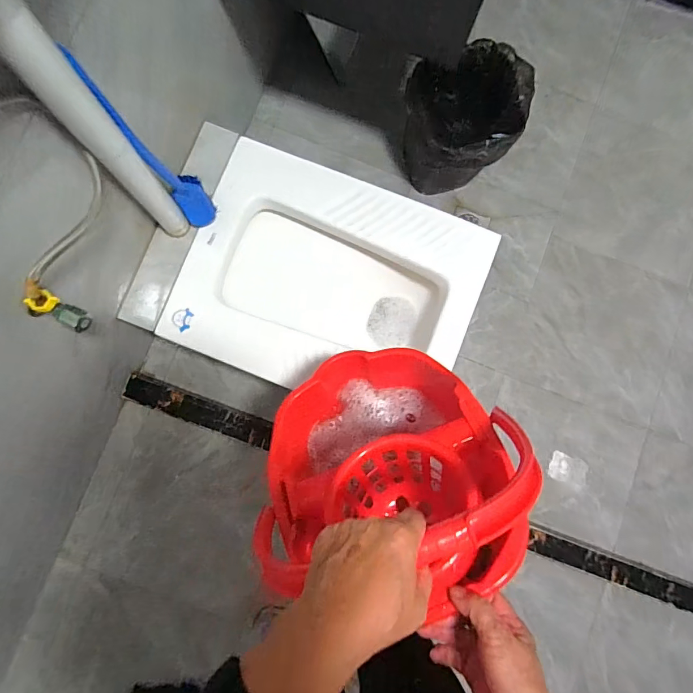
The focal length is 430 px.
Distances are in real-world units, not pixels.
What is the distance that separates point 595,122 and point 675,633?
1380mm

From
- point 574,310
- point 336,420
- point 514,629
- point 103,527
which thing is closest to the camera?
point 514,629

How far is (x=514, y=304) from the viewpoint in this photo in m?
1.15

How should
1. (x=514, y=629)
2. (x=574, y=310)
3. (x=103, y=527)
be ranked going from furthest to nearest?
1. (x=574, y=310)
2. (x=103, y=527)
3. (x=514, y=629)

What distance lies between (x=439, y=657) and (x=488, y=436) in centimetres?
23.6

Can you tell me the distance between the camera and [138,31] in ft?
2.13

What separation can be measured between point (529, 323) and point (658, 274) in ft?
1.29

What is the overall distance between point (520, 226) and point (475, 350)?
381mm

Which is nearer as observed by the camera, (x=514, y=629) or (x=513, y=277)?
(x=514, y=629)

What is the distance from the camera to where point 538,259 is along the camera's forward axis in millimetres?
1178

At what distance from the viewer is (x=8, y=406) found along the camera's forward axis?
673 mm

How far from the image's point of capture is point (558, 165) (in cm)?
122.7

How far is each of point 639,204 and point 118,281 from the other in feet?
4.39

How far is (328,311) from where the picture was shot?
1044mm

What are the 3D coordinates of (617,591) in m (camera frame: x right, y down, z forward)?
(0.686, 0.620, 1.081)

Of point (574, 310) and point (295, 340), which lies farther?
point (574, 310)

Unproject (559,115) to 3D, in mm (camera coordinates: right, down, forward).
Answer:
(609, -660, 1218)

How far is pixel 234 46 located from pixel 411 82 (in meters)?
0.43

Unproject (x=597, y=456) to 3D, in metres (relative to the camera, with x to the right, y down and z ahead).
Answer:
(0.657, 0.287, 1.119)

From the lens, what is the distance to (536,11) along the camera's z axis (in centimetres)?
134.6

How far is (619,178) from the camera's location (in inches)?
47.19

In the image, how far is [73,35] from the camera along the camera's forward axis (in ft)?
1.73

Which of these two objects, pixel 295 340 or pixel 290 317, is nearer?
pixel 295 340
